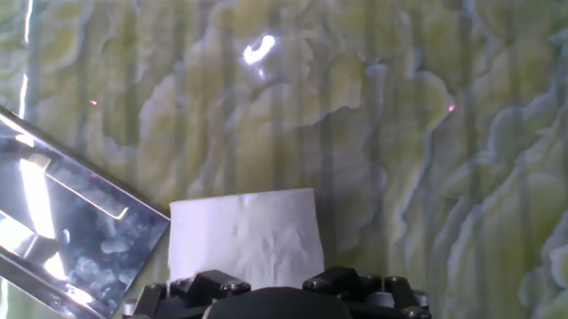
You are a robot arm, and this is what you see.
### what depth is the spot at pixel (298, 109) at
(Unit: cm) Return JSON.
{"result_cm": 34.9}

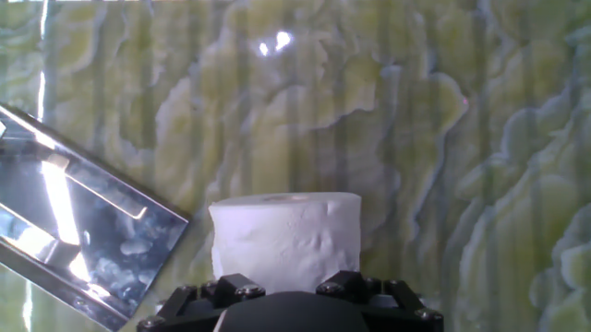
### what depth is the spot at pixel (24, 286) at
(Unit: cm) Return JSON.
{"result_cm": 33.4}

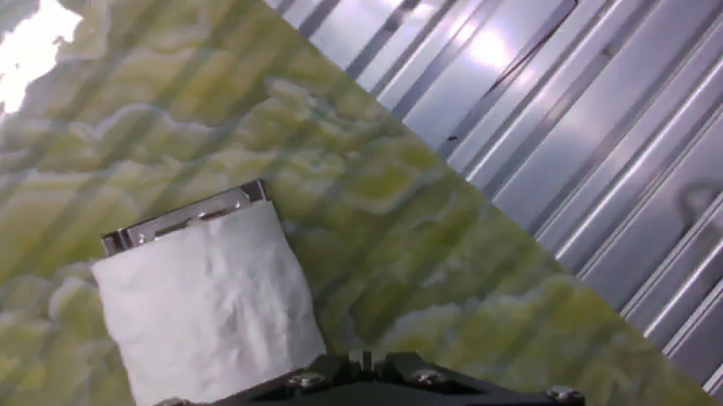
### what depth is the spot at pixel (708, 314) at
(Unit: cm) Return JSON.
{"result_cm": 40.9}

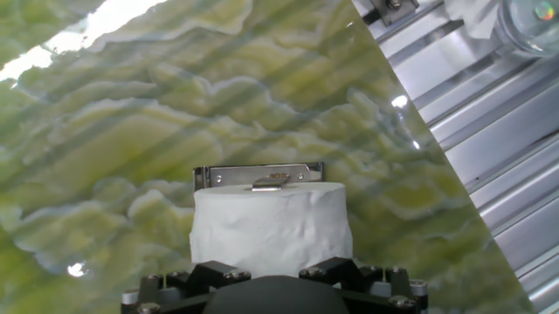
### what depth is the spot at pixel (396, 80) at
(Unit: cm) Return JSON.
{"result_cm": 31.8}

